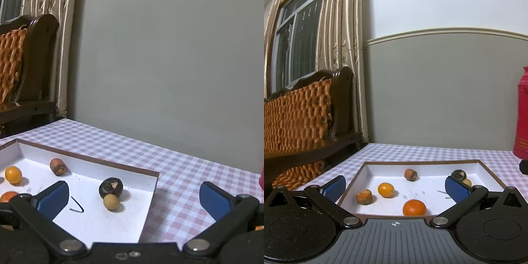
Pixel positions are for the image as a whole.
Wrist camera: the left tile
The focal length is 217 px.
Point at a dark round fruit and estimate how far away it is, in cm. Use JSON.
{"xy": [110, 187], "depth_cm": 35.0}
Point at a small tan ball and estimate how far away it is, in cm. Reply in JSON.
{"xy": [110, 202], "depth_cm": 32.3}
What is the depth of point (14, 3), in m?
1.19
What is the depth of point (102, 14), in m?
0.68
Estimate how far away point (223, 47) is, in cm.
51.5
